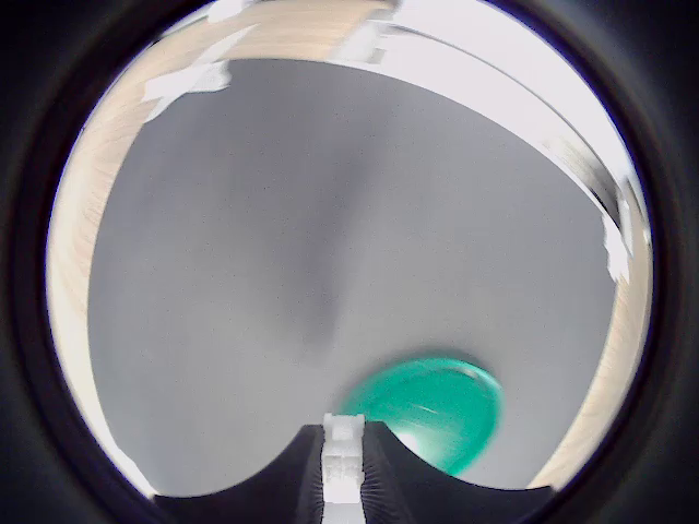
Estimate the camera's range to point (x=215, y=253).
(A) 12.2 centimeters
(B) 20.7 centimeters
A
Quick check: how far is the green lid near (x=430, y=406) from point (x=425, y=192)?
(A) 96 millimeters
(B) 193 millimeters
A
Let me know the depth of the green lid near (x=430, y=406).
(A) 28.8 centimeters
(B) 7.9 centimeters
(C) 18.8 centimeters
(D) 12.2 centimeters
D
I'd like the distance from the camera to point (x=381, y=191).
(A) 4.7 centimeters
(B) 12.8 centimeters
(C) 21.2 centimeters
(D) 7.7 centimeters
B
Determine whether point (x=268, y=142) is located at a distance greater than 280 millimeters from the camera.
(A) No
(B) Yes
A
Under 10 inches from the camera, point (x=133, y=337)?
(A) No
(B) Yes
B
